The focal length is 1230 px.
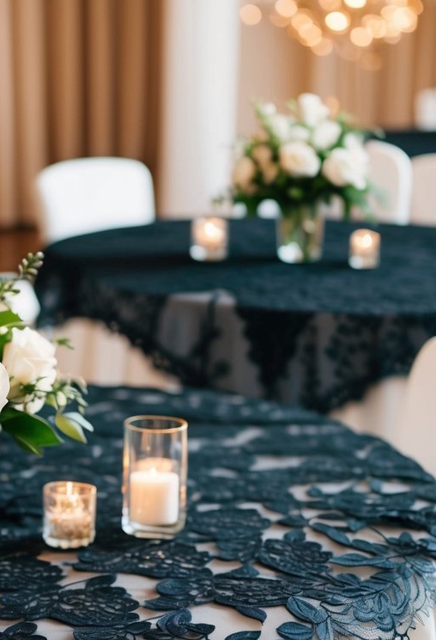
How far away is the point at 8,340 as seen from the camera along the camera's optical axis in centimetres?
158

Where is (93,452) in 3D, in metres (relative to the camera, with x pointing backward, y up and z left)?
(-2.04, -0.22, 0.21)

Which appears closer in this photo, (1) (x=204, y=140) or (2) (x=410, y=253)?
(2) (x=410, y=253)

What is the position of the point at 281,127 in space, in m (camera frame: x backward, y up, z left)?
(-3.38, 0.52, -0.17)

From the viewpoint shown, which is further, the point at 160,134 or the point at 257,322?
the point at 160,134

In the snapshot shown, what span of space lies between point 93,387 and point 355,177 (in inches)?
48.1

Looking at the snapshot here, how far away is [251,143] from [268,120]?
0.08 m

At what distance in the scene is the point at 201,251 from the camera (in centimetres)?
355

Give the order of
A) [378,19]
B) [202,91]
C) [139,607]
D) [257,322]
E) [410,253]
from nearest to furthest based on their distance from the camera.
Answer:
[139,607]
[257,322]
[410,253]
[378,19]
[202,91]

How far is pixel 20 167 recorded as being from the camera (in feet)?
28.9

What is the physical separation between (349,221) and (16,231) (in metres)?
4.77

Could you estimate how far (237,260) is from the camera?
3564 mm

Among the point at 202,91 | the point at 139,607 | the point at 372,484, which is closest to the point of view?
the point at 139,607

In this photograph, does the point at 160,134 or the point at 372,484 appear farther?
the point at 160,134

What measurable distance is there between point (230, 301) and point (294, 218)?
538 mm

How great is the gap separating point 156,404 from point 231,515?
0.58m

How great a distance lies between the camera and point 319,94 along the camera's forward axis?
31.3 feet

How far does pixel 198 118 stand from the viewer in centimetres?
820

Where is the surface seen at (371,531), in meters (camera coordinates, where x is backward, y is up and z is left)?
(-1.70, -0.29, -0.21)

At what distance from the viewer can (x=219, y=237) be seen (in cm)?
353

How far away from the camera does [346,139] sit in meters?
3.40

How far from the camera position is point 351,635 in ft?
4.71

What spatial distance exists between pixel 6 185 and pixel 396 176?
4431 mm
